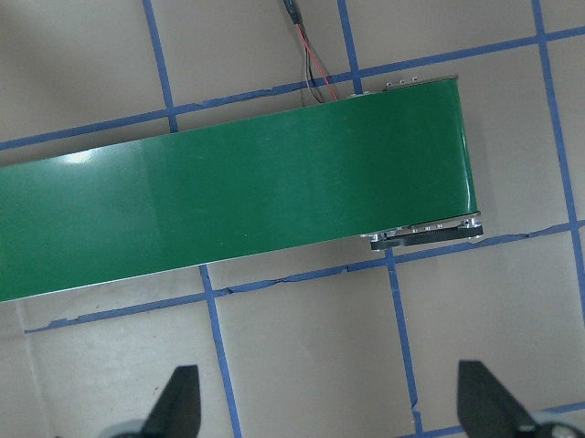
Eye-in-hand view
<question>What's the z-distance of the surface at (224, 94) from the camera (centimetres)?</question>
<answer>53.4 cm</answer>
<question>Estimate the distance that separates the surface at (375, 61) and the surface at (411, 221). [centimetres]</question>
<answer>21.1 cm</answer>
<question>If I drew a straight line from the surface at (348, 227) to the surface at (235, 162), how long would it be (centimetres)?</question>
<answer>14.6 cm</answer>
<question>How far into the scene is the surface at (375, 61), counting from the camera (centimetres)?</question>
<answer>53.1 cm</answer>
